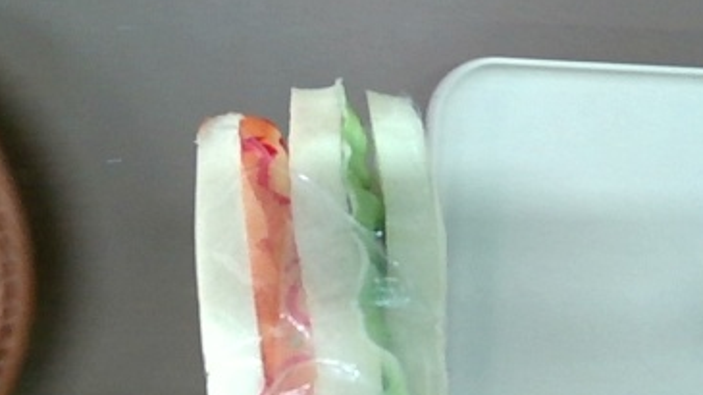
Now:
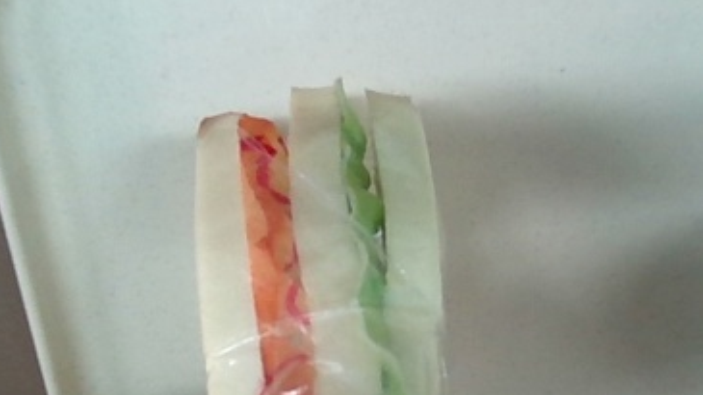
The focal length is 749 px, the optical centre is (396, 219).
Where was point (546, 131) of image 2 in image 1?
[694, 207]
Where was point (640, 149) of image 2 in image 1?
out of view
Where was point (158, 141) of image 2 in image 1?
[501, 179]
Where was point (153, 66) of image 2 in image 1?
[508, 142]
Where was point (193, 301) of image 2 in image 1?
[496, 264]
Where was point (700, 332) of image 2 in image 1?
out of view
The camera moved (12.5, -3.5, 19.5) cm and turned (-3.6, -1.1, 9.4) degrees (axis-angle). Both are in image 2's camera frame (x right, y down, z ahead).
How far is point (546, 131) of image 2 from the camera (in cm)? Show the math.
Match in image 1: (694, 207)
Lens distortion: small
Corrected for the turn = (694, 207) rotated by (3.6, 1.1, -9.4) degrees = (702, 109)
Shift in x = 702 - 546 = 156 px
Pixels from centre = 702 - 396 = 306 px
Depth = (focal length * move right - pixels from centre * move ahead) / shift = (749 * 12.5 - 306 * 19.5) / 156 = (9362.5 - 5967) / 156 = 3395.5 / 156 = 21.8 cm
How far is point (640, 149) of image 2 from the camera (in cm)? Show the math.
Match in image 1: out of view, so can't triangulate
Depth by eye ≈ 21.3 cm
